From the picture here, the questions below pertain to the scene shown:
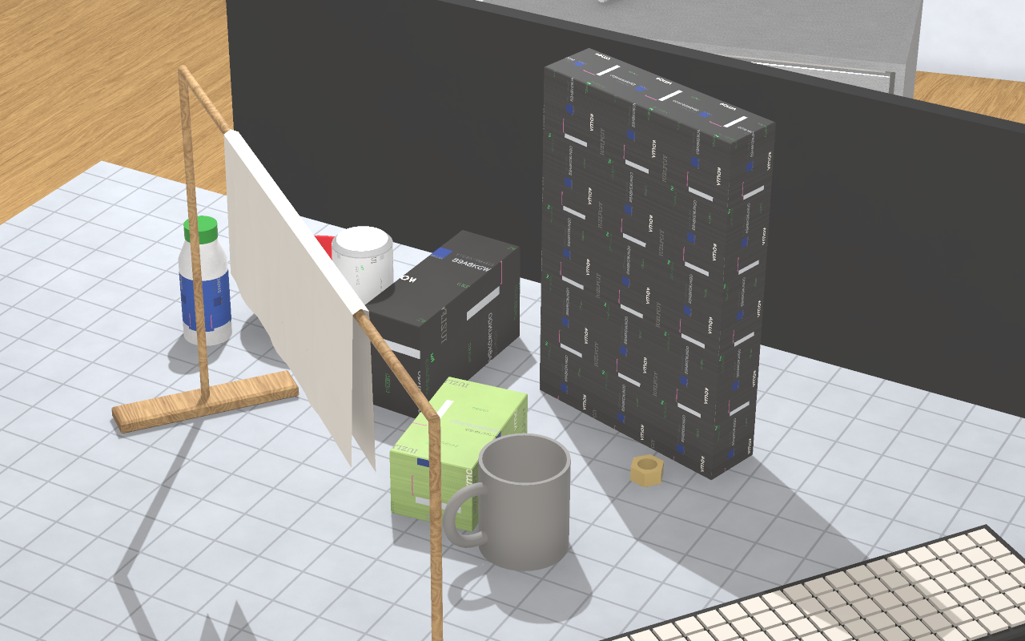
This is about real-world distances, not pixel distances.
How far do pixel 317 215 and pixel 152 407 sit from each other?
69.2cm

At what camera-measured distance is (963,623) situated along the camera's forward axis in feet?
5.827

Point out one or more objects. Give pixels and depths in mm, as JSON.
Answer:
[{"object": "nut", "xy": [647, 470], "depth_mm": 1950}, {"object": "mug", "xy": [518, 503], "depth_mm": 1820}]

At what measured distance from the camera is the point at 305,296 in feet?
5.405

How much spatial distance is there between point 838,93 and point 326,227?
521mm

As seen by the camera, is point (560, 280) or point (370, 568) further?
point (560, 280)

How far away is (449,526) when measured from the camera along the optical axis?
71.95 inches

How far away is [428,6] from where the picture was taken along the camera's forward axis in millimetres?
2479

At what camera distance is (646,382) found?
197.5cm

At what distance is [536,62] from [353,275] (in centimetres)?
49.9

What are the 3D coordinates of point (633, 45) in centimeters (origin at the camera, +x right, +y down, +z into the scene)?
(12.2, -27.8, 237.5)

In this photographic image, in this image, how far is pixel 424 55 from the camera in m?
2.511

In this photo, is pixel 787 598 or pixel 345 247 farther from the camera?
pixel 345 247

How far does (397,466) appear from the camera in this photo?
6.210 ft

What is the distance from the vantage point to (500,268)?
82.31 inches

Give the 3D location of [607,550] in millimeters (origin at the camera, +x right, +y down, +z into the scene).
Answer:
(76, 184, 1877)

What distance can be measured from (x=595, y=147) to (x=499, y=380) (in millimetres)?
278

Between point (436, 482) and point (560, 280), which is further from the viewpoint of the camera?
point (560, 280)
